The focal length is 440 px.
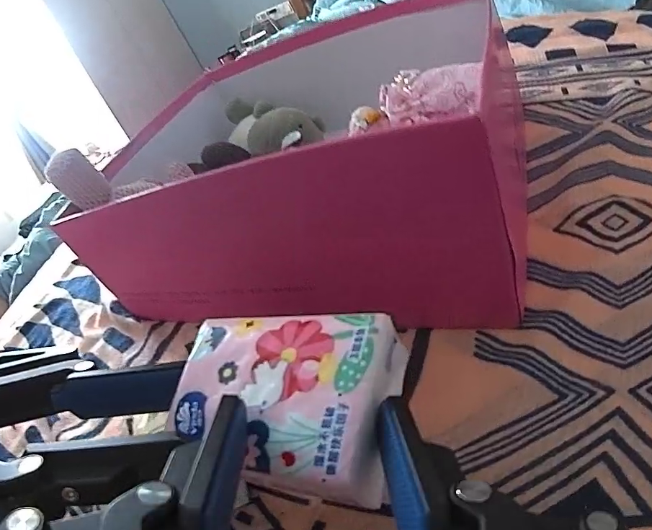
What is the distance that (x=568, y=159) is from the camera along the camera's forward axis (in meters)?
0.25

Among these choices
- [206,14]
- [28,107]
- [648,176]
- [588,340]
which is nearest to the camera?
[588,340]

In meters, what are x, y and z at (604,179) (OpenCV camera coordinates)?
(0.167, -0.054, 0.226)

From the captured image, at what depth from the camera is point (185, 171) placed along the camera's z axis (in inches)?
12.05

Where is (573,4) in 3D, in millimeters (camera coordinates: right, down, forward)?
(630, -671, 855)

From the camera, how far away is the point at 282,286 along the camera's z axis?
0.739 feet

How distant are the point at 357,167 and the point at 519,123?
0.516ft

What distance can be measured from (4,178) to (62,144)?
409 millimetres

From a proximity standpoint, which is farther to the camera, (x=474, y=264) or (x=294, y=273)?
(x=294, y=273)

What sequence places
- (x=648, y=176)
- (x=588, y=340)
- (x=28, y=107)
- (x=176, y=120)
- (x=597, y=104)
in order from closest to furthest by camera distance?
(x=588, y=340)
(x=648, y=176)
(x=597, y=104)
(x=176, y=120)
(x=28, y=107)

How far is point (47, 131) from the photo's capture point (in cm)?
214.3

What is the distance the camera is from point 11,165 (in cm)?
202.7

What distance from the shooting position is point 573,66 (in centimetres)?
33.4

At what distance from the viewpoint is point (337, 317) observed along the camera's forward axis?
0.437 feet

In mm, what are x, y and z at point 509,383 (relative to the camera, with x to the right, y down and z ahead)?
(77, 48, 169)

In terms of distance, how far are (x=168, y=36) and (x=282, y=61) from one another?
8.905ft

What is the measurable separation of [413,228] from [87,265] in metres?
0.24

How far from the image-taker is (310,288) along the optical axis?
0.716 feet

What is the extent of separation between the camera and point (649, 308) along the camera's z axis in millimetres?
160

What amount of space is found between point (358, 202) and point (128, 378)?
107 mm

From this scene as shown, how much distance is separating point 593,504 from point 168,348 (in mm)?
265

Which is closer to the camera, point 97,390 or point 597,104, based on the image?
point 97,390

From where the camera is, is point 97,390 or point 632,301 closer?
point 97,390
